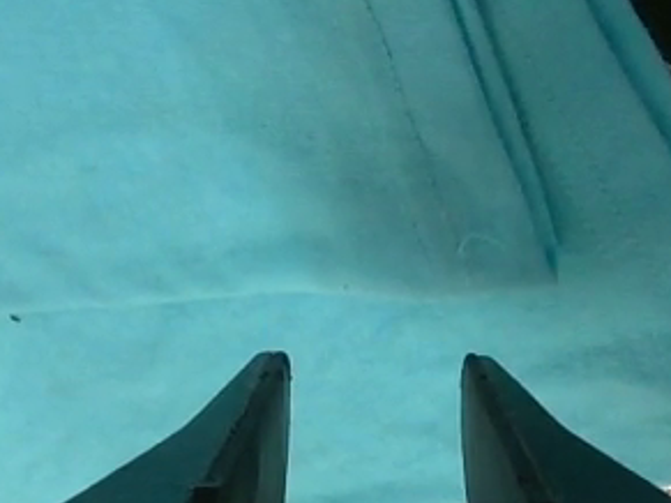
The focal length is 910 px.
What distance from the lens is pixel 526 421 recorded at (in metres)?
0.110

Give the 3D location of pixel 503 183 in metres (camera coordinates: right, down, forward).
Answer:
(0.028, -0.011, 0.149)

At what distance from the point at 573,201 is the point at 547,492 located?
0.231 feet

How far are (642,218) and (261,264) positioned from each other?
0.075m

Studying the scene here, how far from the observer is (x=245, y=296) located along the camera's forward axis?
0.191 m

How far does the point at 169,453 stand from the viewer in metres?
0.102

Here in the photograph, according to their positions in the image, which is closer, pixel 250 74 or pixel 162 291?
pixel 250 74

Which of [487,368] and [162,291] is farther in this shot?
[162,291]

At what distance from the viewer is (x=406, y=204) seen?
0.158m

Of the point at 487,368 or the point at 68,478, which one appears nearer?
the point at 487,368

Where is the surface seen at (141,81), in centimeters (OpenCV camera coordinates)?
(-3.6, -3.2, 17.0)

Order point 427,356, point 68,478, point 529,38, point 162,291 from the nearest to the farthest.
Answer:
point 529,38, point 427,356, point 162,291, point 68,478

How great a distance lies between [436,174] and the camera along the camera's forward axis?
0.500 feet

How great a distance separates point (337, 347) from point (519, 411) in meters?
0.077

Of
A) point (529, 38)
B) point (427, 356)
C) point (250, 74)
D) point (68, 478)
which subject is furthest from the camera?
point (68, 478)

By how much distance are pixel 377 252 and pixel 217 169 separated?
35mm

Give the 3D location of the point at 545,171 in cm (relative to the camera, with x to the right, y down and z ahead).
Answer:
(3.4, -1.3, 14.6)

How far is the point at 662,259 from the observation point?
0.483ft

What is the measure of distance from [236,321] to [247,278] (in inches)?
0.56

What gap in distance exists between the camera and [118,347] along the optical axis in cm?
21.9

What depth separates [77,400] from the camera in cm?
23.9

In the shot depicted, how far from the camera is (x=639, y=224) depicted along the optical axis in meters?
0.145

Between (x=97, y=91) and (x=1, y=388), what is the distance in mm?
112
